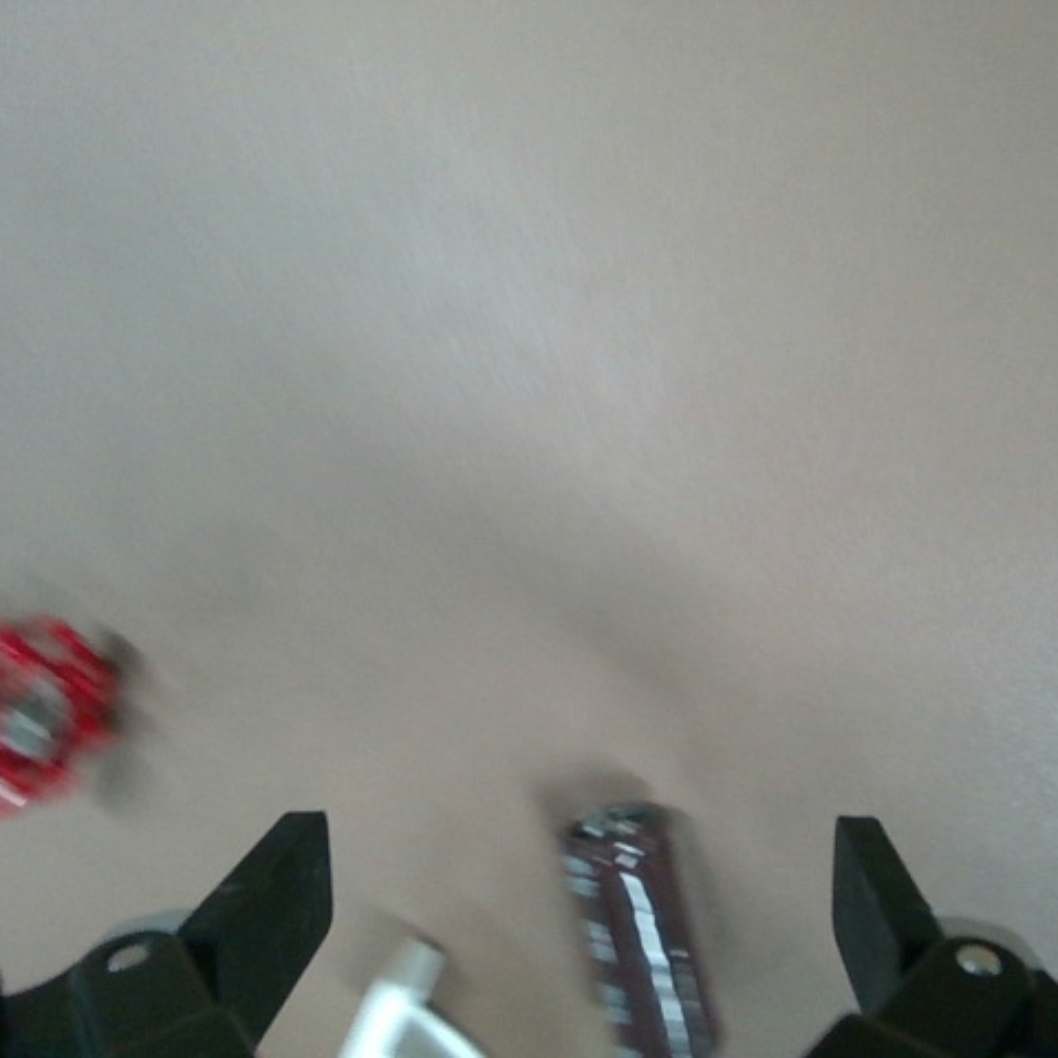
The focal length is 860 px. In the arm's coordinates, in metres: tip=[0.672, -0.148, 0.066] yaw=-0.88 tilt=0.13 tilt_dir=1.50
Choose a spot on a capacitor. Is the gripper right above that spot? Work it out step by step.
Capacitor: at (640, 926)
Where the gripper would land: (623, 765)
Error right in the picture ≈ 0.006 m
Error up in the picture ≈ -0.034 m
Picture right, in the arm's axes = (cos(yaw), sin(yaw)) = (cos(-0.88), sin(-0.88)) = (0.637, -0.771)
Picture up, in the arm's axes = (-sin(yaw), cos(yaw)) = (0.771, 0.637)
Move = error right · picture right + error up · picture up = 0.006 · (0.637, -0.771) + (-0.034) · (0.771, 0.637) = (-0.022, -0.026) m
New position = tip + move = (0.672, -0.148) + (-0.022, -0.026) = (0.650, -0.174) m
Length of the move = √((-0.022)² + (-0.026)²) = 0.034 m
Lined up (within 0.02 m)? 0.034 ≥ 0.02, so no
